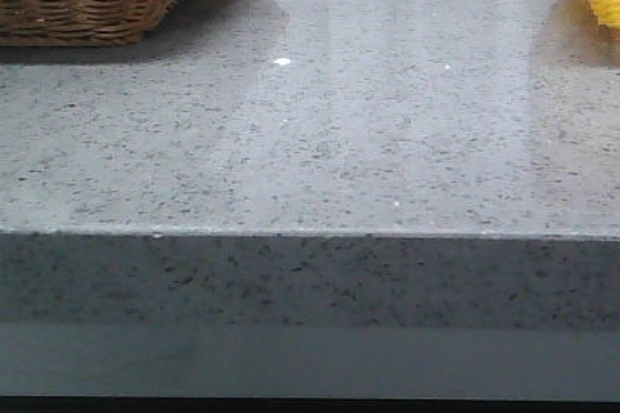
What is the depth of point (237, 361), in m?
0.297
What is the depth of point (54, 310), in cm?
26.4
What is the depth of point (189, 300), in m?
0.262
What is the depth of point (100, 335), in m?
0.292
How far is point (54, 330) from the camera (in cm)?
29.1
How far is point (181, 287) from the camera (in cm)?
26.0
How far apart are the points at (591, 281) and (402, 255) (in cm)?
6.4
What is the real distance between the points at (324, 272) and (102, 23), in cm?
22.3
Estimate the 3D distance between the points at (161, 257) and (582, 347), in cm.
16.0
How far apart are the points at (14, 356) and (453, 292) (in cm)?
17.7
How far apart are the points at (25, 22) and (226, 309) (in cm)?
22.9
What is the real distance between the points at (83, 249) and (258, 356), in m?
0.081
